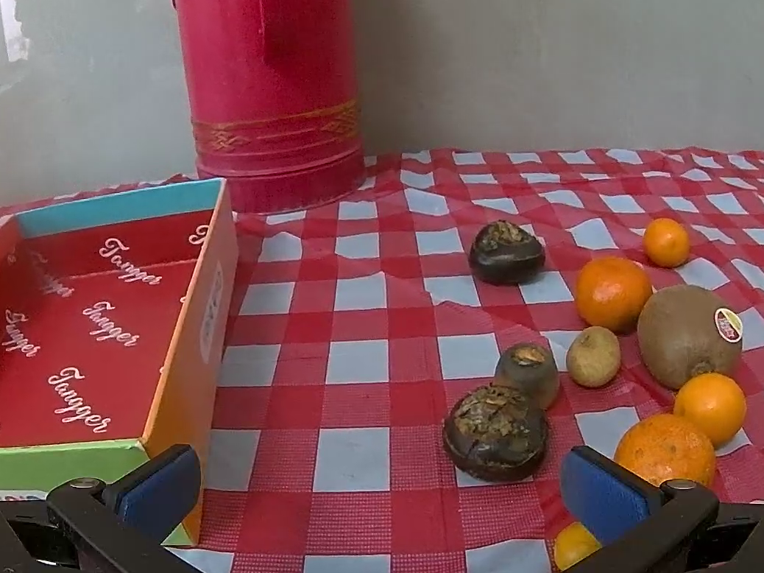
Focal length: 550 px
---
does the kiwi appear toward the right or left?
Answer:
right
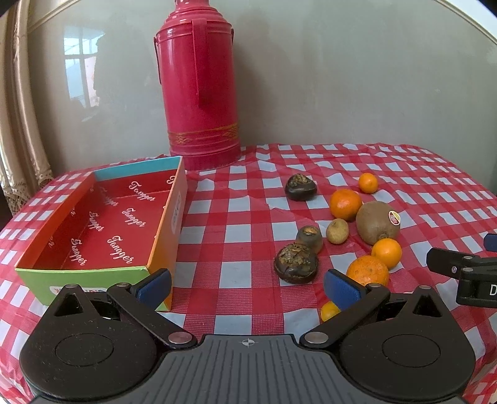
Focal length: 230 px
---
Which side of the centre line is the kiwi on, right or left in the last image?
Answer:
right
